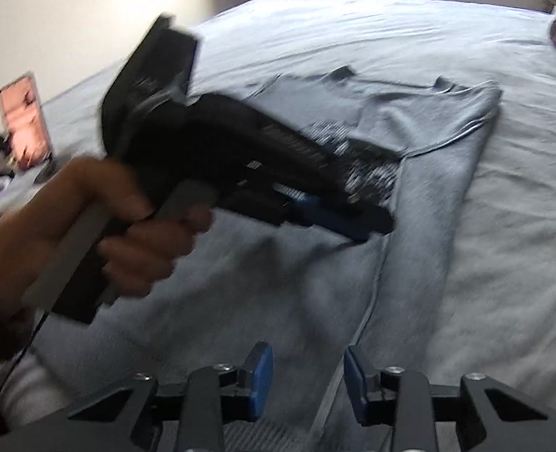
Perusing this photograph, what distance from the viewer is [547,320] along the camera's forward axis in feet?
0.57

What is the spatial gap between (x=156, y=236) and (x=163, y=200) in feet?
0.06

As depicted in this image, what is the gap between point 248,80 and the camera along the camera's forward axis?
63.0cm

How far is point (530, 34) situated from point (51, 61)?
80.84 inches

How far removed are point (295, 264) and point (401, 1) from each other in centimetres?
133.7

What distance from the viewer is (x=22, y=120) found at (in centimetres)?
47.7

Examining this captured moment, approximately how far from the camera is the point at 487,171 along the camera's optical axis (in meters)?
0.29

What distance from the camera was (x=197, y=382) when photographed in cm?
8.7

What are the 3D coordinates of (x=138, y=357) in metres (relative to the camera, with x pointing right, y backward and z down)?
(-0.097, -0.227, 0.087)

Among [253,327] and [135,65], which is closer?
[135,65]

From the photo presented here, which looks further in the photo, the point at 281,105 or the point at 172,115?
the point at 281,105

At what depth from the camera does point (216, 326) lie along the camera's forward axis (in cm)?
23.2

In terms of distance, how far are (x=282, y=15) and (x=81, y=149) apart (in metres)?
0.95

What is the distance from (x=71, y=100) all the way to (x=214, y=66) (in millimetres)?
504

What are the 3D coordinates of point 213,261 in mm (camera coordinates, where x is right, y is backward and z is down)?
(-50, -280, 27)

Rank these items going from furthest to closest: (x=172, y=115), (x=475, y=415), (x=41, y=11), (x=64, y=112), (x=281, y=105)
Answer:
(x=41, y=11), (x=64, y=112), (x=281, y=105), (x=172, y=115), (x=475, y=415)

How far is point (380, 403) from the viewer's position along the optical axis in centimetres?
8.7

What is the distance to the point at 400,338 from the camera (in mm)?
192

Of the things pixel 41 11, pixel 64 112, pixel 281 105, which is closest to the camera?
pixel 281 105

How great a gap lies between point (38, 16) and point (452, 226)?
2.10 metres

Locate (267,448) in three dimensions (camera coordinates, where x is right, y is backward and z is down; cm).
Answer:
(-0.7, -16.3, 11.3)

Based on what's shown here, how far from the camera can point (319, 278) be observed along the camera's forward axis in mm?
241
